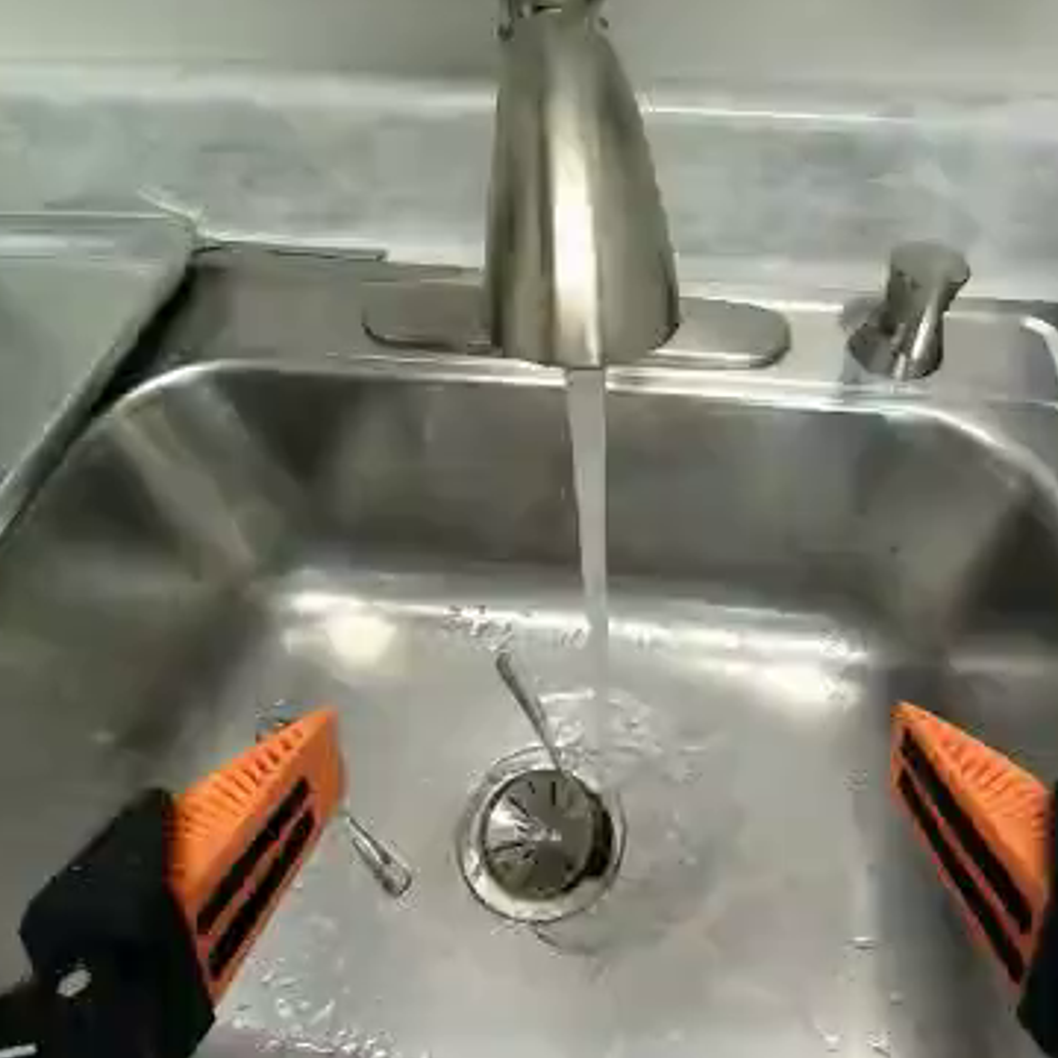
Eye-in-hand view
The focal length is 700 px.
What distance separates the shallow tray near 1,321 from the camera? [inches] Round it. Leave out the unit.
18

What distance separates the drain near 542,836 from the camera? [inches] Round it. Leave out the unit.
19

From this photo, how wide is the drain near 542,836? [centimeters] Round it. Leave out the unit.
11

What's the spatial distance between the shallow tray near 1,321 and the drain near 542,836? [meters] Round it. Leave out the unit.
0.49

